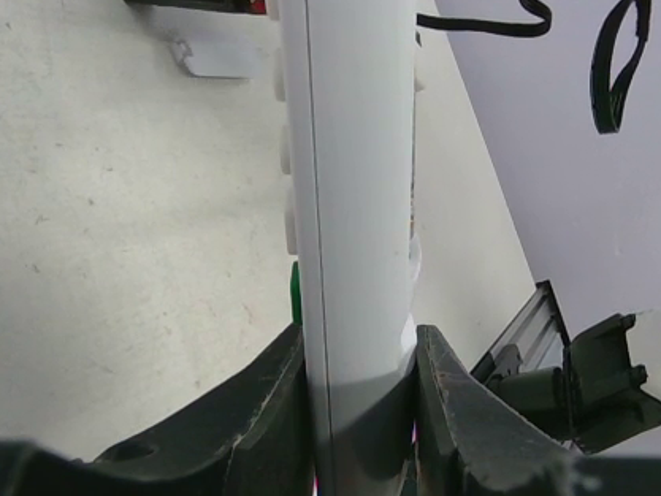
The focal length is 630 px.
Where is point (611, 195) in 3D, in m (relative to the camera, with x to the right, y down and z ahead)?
(0.337, -0.063, 0.721)

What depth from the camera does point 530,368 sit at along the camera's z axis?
647 millimetres

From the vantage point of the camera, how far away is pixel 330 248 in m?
0.097

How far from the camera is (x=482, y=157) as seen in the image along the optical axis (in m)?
0.731

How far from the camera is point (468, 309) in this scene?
0.562m

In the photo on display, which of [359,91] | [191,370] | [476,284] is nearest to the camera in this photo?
[359,91]

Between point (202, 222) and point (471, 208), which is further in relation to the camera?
point (471, 208)

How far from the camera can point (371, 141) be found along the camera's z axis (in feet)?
0.297

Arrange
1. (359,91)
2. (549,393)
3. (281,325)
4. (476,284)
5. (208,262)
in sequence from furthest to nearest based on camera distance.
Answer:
(476,284), (549,393), (281,325), (208,262), (359,91)

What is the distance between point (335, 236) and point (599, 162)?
0.709 m

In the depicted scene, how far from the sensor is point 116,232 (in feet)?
0.880

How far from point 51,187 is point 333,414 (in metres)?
0.184

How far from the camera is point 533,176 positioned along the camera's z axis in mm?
763

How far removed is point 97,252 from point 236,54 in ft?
0.562

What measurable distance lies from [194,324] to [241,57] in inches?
6.92

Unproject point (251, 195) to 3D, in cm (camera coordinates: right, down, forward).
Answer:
(-4.3, -2.9, 34.9)

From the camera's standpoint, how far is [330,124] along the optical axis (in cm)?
8.9

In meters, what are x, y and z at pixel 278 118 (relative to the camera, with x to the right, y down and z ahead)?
(-0.032, -0.081, 0.395)

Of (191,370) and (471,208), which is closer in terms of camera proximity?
(191,370)

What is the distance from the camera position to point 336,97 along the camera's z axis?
0.287ft

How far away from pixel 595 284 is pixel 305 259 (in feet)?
2.414

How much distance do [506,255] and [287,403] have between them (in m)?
0.634

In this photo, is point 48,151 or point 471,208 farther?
point 471,208
